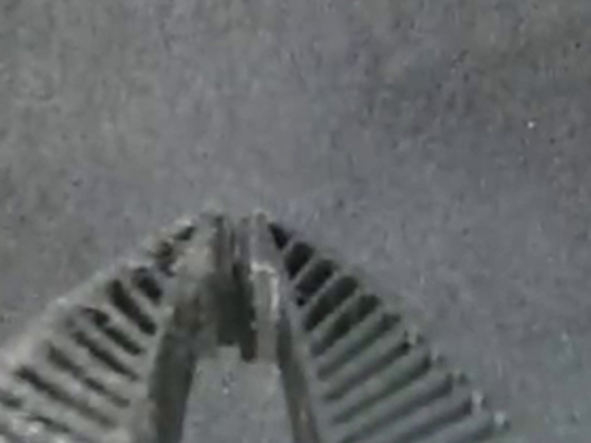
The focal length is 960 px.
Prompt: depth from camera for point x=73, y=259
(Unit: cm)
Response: About 16.2 centimetres

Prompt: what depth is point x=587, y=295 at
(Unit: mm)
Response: About 156 millimetres

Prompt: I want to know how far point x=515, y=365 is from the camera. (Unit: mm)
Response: About 159 millimetres

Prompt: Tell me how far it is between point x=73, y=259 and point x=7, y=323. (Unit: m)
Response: About 0.016 metres

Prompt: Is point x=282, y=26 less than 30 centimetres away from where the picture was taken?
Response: Yep

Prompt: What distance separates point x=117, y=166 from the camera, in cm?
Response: About 15.9 centimetres

